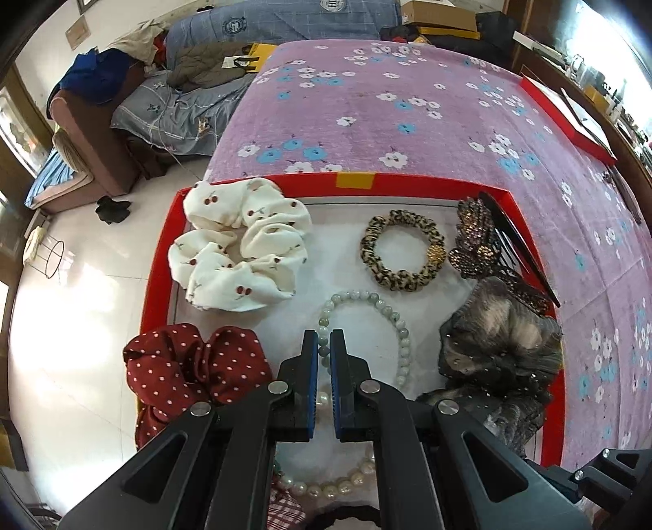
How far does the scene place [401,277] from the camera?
146 millimetres

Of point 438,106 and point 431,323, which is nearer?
point 431,323

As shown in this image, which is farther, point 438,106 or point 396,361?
point 438,106

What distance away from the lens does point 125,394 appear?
814mm

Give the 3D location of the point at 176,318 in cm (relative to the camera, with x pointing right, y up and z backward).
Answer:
(-9.7, -3.0, -14.1)

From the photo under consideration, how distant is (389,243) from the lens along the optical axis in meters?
0.163

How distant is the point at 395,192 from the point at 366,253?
0.057 metres

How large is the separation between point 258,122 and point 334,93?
0.111 m

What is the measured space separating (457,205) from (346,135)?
0.419 feet

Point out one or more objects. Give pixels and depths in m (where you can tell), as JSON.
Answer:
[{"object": "red tray", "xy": [157, 265], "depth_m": 0.131}, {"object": "jade bracelet", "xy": [367, 326]}]

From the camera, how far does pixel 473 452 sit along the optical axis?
0.161 ft

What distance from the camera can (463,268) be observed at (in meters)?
0.148

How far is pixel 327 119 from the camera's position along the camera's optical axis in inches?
9.30

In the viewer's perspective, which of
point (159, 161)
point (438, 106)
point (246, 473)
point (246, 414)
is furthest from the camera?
point (159, 161)

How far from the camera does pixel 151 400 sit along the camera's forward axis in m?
0.082

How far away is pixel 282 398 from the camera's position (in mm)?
74

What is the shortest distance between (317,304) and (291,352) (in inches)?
1.27

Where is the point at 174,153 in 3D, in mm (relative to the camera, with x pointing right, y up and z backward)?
(-803, 634, -1056)
